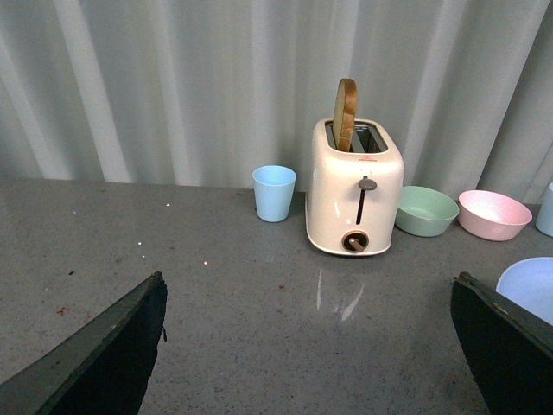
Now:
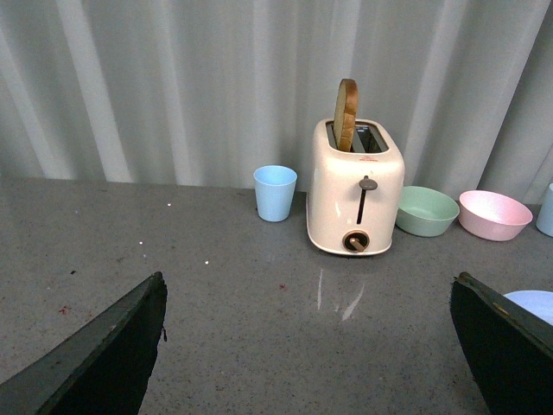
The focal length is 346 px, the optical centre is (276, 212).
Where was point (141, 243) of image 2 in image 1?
[139, 243]
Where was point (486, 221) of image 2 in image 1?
[485, 221]
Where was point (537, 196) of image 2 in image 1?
[537, 196]
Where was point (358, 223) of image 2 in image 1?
[357, 223]
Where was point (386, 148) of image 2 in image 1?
[385, 148]
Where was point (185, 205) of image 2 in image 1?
[184, 205]
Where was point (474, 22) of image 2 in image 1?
[473, 22]
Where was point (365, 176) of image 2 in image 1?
[365, 176]
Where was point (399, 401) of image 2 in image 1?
[399, 402]
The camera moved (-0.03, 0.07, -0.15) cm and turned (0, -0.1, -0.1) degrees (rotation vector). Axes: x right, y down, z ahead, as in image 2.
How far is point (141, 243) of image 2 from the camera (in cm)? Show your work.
Match in image 1: (139, 243)
Lens distortion: small
With the camera's turn undone = (139, 243) rotated by (0, 0.1, 0.1) degrees = (140, 243)
Disparity in x = 140 - 141 = -1 px, too small to triangulate
Estimated depth: about 56.8 cm
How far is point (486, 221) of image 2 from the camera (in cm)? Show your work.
Match in image 1: (485, 221)
Lens distortion: small
With the camera's turn undone = (485, 221) rotated by (0, 0.1, 0.1) degrees = (486, 221)
Disparity in x = 486 - 486 = 0 px, too small to triangulate
Estimated depth: about 59.6 cm
